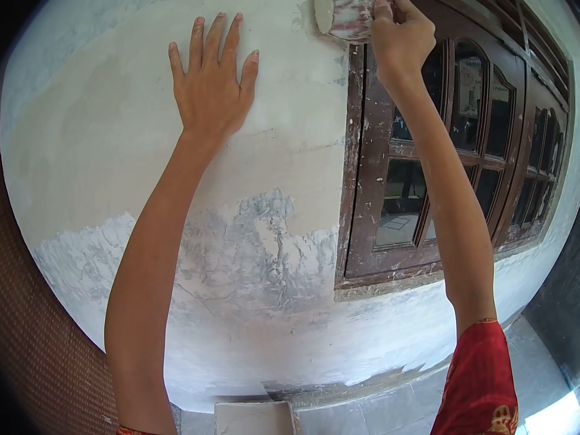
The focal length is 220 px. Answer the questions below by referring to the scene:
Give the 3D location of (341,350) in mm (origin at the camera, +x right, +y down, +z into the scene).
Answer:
(149, 408, 580)

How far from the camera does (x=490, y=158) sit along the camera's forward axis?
0.35m

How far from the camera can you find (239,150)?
283 mm

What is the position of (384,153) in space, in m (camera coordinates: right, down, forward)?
(0.156, -0.107, 0.335)

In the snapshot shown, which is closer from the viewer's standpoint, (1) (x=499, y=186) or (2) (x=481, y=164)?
(2) (x=481, y=164)

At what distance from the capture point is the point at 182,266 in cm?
36.5

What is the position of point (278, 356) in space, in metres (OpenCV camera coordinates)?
(-0.041, 0.406, 0.560)

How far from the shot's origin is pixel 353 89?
28.0cm

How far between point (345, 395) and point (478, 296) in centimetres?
120.0

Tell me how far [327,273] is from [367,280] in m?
0.13

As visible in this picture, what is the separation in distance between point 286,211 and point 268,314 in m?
0.25

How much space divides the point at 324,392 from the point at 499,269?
3.145 feet

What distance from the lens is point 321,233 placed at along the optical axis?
0.36 m

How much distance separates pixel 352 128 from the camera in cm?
31.1

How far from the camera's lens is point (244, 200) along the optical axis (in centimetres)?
31.9

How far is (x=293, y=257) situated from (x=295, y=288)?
75 millimetres

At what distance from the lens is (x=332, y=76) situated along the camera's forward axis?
0.796ft

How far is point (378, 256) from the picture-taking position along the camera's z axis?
17.36 inches

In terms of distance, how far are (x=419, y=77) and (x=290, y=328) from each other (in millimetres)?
524
